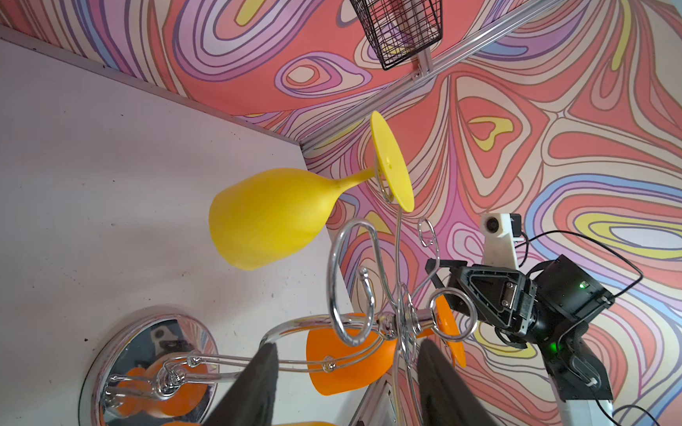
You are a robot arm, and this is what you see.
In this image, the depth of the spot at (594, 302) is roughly 334 mm.
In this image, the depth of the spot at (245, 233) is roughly 230 mm.
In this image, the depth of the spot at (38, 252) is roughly 279 mm.
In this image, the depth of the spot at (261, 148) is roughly 686 mm.
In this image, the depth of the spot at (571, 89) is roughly 627 mm.
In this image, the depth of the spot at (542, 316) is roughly 359 mm.
